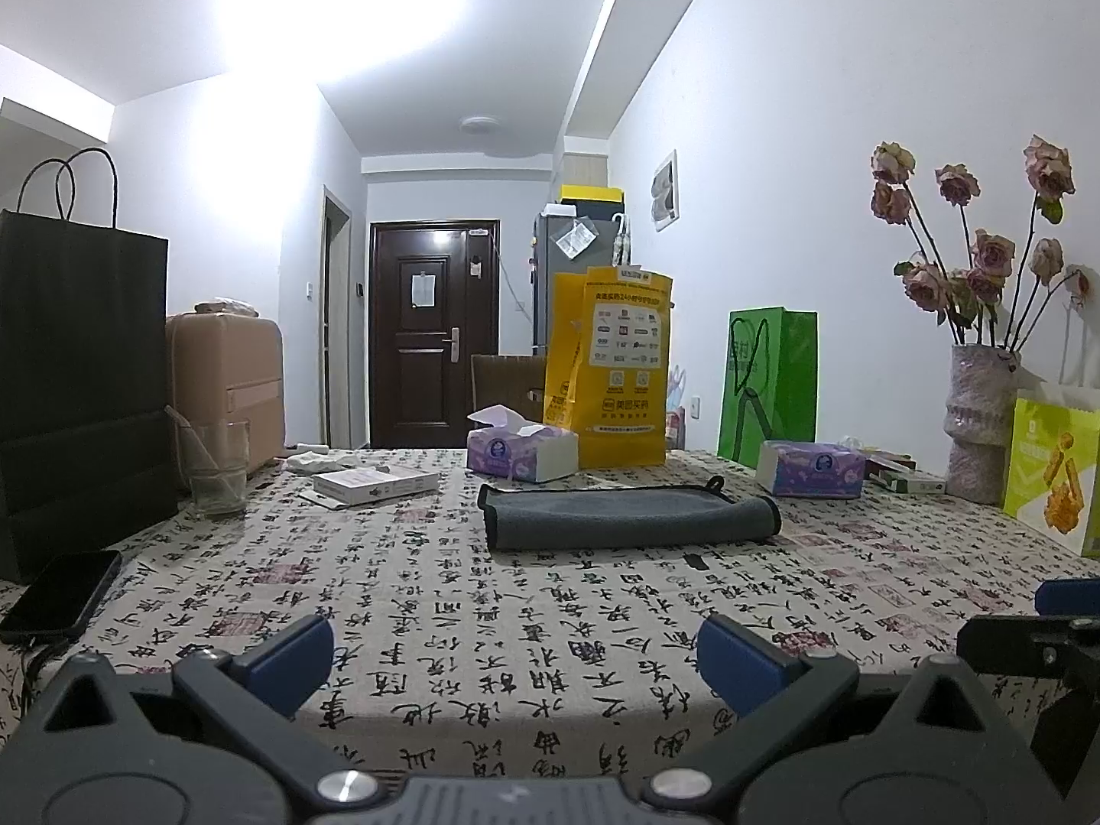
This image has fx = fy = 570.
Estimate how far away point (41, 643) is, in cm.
26.9
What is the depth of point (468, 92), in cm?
314.3
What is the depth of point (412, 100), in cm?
322.5
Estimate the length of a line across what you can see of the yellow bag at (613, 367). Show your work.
Real size ~ 19.0 cm
Opposite edges: (546, 365), (666, 369)
Size in the image = sqrt((666 - 546)**2 + (369 - 365)**2) = 120 px
